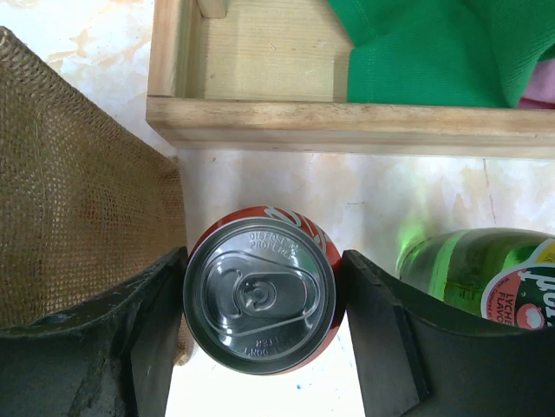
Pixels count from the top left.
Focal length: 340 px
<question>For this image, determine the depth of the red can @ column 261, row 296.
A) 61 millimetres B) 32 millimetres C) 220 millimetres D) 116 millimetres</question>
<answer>D</answer>
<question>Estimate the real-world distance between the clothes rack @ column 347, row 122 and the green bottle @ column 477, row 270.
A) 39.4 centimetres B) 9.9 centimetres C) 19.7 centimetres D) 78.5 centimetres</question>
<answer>B</answer>
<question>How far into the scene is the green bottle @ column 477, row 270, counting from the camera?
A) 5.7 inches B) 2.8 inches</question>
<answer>A</answer>
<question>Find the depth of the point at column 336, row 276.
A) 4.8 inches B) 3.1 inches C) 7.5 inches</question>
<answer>A</answer>
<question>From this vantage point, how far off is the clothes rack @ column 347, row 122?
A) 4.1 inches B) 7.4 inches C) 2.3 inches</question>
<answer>B</answer>
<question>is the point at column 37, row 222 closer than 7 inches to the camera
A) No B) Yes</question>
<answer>B</answer>
